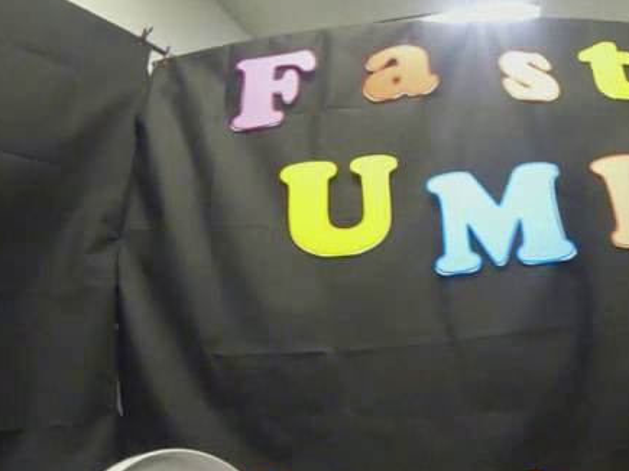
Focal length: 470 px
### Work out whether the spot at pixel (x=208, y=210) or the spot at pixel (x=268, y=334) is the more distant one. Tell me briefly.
That's the spot at pixel (x=208, y=210).

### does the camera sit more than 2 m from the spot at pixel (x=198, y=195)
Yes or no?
no

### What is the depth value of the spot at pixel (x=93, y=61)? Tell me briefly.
I'd say 1.46 m.

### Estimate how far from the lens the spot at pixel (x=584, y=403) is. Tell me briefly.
Around 0.87 m.

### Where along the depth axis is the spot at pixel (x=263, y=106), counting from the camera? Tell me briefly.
That's 1.51 m.

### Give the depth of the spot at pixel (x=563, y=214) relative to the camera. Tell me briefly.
Depth: 1.07 m.

